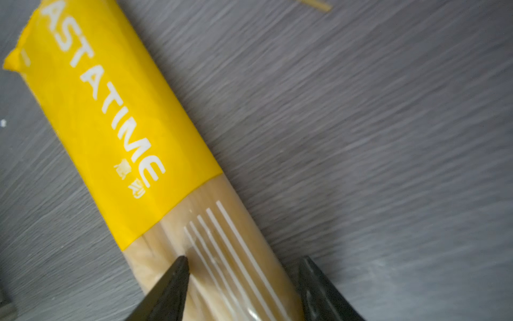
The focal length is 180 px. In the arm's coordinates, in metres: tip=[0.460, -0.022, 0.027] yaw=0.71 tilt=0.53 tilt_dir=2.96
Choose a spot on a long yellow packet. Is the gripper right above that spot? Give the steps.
Long yellow packet: pixel (116, 116)
Spot straight below the gripper: (243, 264)
Offset right in the image ≈ -0.064 m
Offset up in the image ≈ 0.073 m
Image right, in the arm's axes = (cos(yaw), sin(yaw)) = (cos(0.71), sin(0.71)) = (0.758, 0.652)
Image up, in the arm's axes = (-sin(yaw), cos(yaw)) = (-0.652, 0.758)
Move = offset right × image right + offset up × image up = -0.064 × (0.758, 0.652) + 0.073 × (-0.652, 0.758) = (-0.096, 0.014) m
Target = tip + move = (0.460, -0.022) + (-0.096, 0.014) = (0.364, -0.008) m
Length of the move = √((-0.096)² + 0.014²) = 0.097 m
Lined up (within 0.02 m)? 0.097 ≥ 0.02, so no
